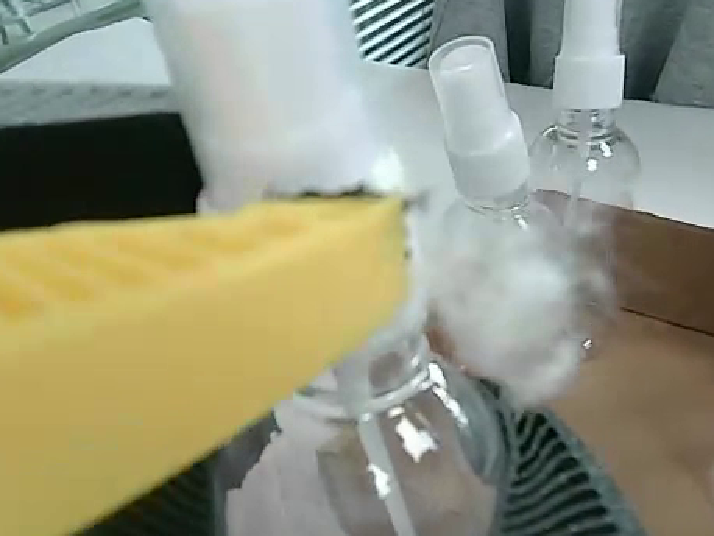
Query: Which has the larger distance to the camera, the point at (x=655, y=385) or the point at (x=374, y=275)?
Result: The point at (x=655, y=385)
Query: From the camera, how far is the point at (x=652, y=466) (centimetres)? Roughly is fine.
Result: Approximately 28 centimetres
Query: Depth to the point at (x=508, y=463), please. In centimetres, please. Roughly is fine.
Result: Approximately 10 centimetres
